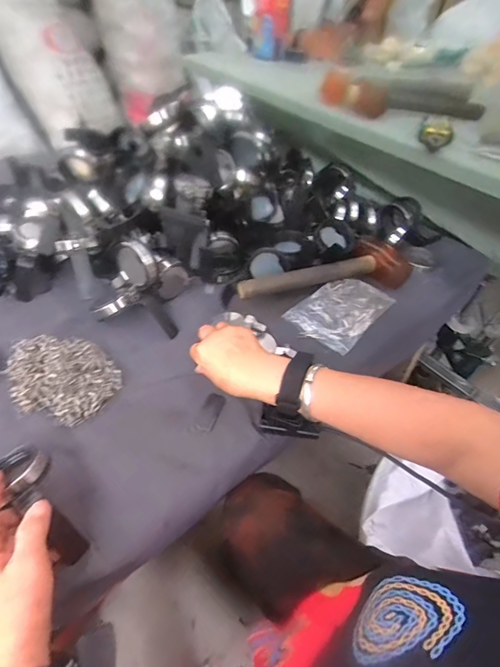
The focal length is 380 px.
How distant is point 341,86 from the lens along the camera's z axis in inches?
27.53

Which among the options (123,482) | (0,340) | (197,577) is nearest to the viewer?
(123,482)

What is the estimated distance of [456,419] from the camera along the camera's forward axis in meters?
0.34

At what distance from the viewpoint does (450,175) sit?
0.60 metres

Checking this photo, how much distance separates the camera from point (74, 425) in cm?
44.8

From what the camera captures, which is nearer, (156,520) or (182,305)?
(156,520)

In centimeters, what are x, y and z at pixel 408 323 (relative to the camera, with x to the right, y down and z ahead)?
(29.8, -1.9, 71.5)

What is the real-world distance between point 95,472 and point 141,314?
0.785 feet

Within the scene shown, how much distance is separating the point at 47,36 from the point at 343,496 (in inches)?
90.38

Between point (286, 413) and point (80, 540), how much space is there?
0.767 ft

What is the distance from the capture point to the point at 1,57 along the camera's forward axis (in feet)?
5.83

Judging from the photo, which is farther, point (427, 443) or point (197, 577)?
point (197, 577)

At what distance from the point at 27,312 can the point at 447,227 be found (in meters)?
0.79

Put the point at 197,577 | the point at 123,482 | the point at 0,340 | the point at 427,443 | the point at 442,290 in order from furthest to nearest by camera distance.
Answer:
the point at 197,577 > the point at 442,290 > the point at 0,340 > the point at 123,482 > the point at 427,443

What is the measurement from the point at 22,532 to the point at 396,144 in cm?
73.8

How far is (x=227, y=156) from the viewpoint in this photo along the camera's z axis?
61.3cm

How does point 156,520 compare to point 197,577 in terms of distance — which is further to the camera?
point 197,577

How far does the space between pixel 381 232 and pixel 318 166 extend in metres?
0.34

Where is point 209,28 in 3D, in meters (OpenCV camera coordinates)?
(-0.233, -1.778, 2.223)

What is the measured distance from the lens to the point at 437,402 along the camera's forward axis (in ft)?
1.17

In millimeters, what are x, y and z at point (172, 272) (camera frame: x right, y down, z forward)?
(-129, -101, 630)

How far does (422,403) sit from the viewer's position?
0.36 m

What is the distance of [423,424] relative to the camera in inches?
14.01
